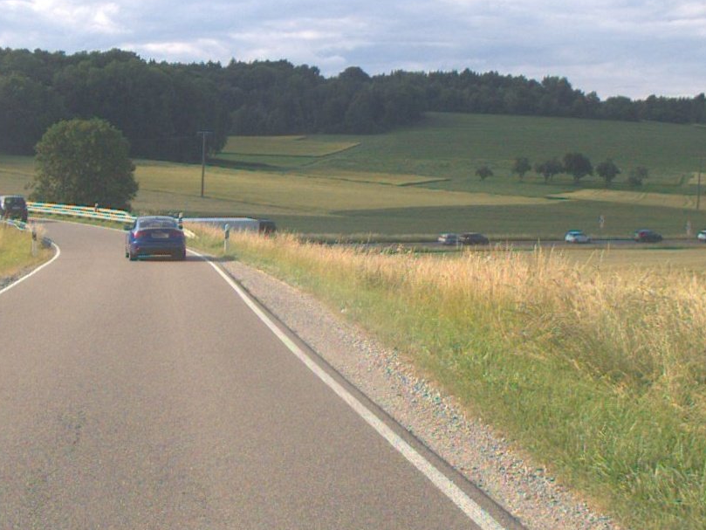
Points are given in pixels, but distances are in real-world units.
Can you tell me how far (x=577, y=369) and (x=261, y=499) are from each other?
853 centimetres

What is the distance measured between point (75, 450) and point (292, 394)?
12.3ft

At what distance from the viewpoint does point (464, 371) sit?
15030mm

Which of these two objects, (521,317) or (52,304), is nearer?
(521,317)

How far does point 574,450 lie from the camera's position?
32.0 ft

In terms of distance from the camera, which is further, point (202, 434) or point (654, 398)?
point (654, 398)

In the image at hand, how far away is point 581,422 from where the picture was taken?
34.7ft

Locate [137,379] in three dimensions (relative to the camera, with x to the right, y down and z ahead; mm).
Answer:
(-2125, 1080, 13819)

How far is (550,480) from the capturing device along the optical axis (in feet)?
29.9

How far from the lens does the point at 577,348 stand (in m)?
16.2

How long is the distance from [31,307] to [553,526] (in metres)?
17.9

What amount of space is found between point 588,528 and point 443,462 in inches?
75.6

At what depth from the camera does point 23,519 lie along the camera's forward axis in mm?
7266

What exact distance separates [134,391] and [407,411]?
2.50 meters

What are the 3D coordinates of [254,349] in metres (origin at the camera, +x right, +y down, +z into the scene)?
(-1.21, 0.99, 17.29)

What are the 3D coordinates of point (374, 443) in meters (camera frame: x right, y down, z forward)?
(0.15, 1.21, 10.21)

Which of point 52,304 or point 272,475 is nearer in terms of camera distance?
point 272,475

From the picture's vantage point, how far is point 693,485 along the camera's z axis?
8.11 m

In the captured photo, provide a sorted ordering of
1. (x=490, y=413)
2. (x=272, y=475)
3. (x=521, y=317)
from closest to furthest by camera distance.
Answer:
(x=272, y=475) → (x=490, y=413) → (x=521, y=317)

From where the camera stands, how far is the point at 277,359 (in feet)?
53.1

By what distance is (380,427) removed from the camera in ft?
35.9

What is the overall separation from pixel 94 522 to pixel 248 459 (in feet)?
7.05

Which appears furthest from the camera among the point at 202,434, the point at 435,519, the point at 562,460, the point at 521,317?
the point at 521,317
